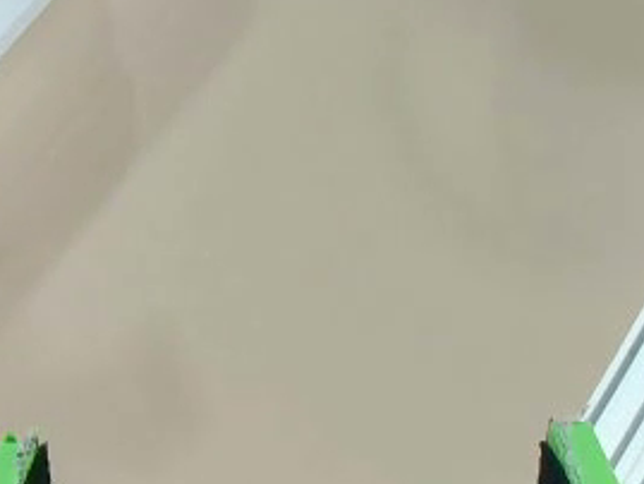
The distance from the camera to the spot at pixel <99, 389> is forty-three centimetres.
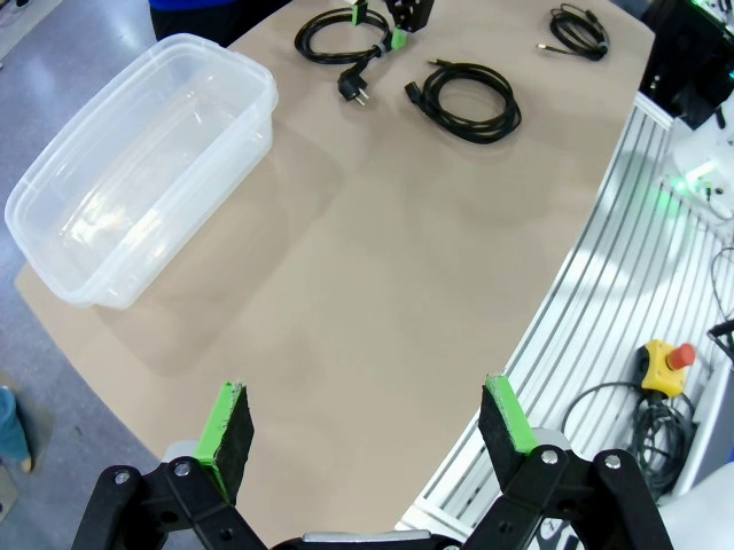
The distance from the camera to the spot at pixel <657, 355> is fifty-four centimetres.
